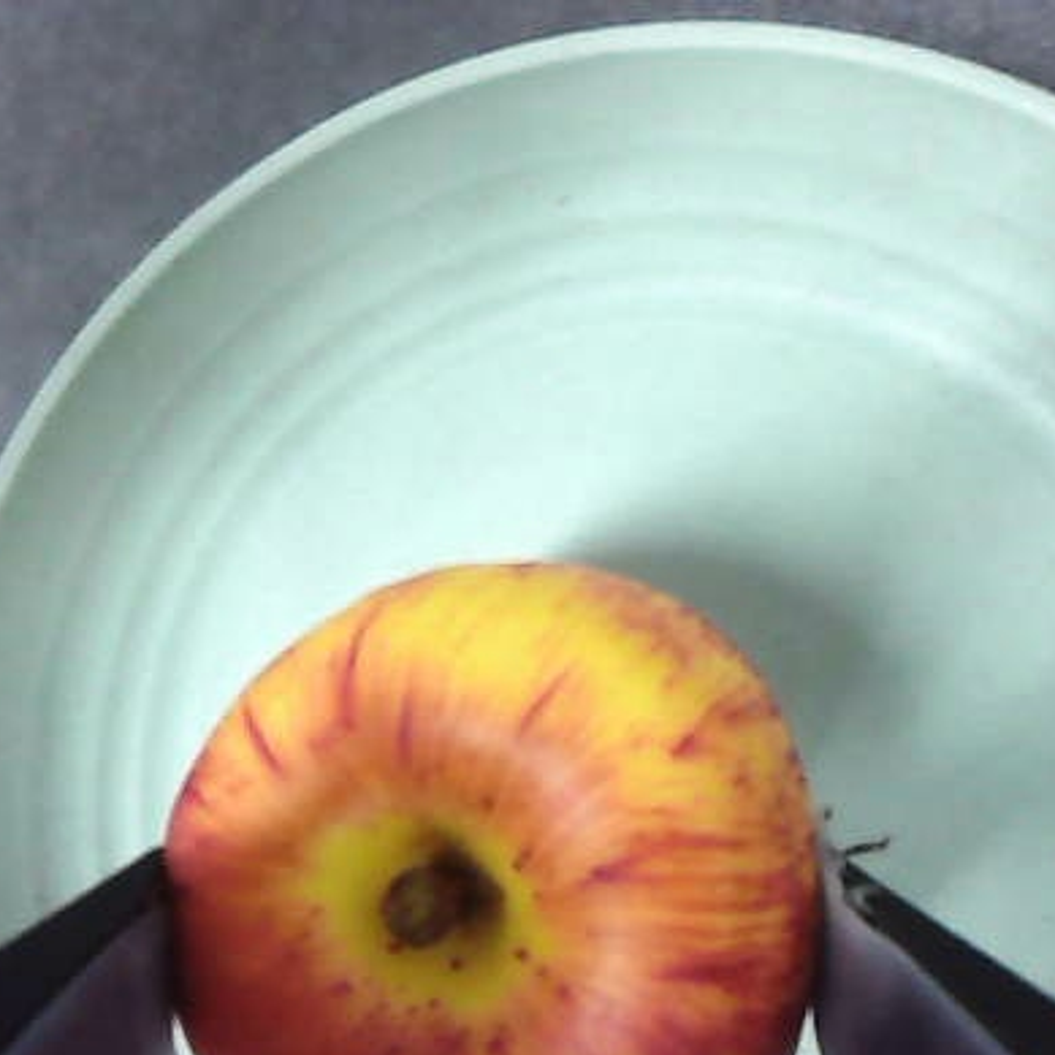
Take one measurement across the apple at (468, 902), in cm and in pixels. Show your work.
Real size ~ 5.7 cm
Opposite edges: (175, 928), (815, 873)
Size in pixels = sqrt((815 - 175)**2 + (928 - 873)**2) = 642 px
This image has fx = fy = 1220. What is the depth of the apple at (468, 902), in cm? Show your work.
Distance = focal length * real size / size in pixels = 1220 * 5.7 / 642 = 10.8 cm
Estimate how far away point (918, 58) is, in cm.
15.2
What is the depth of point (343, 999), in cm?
10.6
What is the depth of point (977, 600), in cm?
16.5
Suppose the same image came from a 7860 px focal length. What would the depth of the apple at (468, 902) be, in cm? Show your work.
Distance = focal length * real size / size in pixels = 7860 * 5.7 / 642 = 69.8 cm
